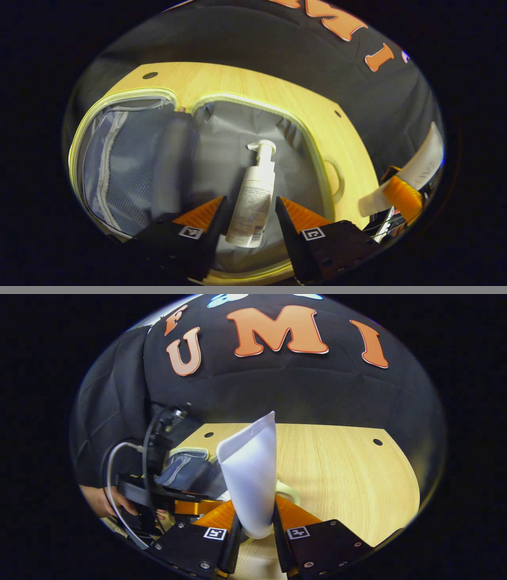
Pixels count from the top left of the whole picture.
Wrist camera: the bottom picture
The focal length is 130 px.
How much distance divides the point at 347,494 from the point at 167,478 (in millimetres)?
568

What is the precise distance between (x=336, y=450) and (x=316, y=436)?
122 millimetres

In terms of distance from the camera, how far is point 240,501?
0.076 meters

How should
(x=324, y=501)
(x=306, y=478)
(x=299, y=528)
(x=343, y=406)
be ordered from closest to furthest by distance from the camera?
(x=299, y=528) → (x=324, y=501) → (x=306, y=478) → (x=343, y=406)

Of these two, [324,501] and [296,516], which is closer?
[296,516]

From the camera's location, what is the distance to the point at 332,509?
0.230m

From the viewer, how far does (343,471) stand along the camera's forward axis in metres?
0.320

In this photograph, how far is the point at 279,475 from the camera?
365mm

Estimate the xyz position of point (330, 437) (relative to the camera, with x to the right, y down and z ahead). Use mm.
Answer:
(320, -17, 479)

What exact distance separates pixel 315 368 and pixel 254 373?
9.37 inches

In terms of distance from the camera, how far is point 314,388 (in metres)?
0.425

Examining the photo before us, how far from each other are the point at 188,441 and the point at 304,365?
67.7cm

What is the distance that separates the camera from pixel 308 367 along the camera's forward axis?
367 millimetres

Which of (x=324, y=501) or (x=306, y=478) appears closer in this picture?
(x=324, y=501)

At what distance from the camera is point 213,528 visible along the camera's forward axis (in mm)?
67

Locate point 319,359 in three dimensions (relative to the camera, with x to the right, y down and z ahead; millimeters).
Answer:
(233, -334, 328)

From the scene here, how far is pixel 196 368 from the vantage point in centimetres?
45.9
